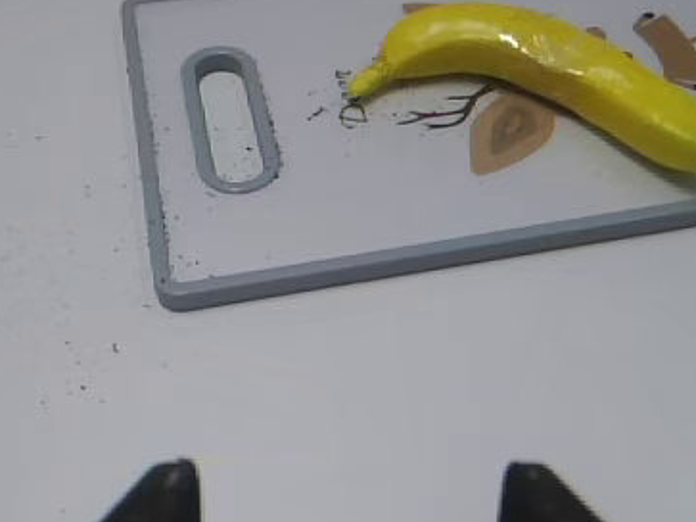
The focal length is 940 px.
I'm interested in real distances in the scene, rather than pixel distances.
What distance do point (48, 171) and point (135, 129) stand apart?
4.9 centimetres

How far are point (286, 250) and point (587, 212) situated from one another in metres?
0.141

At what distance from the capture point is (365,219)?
0.441 metres

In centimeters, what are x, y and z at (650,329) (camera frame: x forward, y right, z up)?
(40.5, 12.9, -2.9)

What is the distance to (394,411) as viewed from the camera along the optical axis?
1.248ft

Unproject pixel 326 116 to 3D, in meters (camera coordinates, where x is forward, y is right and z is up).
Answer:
(0.488, -0.011, 0.075)

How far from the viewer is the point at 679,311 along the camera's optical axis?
0.410 m

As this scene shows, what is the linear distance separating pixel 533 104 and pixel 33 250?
0.258 m

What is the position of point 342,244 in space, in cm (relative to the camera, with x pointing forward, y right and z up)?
(43.1, -0.3, 0.7)

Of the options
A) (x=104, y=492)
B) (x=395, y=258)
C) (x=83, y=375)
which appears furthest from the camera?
(x=395, y=258)

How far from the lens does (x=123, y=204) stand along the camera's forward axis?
0.457m

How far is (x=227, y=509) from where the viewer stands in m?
0.354

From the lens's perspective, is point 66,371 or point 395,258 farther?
point 395,258

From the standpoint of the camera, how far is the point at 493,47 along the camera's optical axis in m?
0.473

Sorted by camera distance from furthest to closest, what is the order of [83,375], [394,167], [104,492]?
[394,167] > [83,375] > [104,492]

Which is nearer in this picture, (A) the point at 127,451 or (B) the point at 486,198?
(A) the point at 127,451

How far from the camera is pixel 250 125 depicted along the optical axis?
0.487 meters

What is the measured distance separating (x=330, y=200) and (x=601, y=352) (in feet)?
0.468

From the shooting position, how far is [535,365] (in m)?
0.393

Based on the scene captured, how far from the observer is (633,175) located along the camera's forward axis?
17.95 inches

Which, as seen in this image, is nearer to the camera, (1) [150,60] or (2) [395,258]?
(2) [395,258]

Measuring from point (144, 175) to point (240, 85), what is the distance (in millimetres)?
80

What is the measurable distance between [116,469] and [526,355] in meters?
0.174
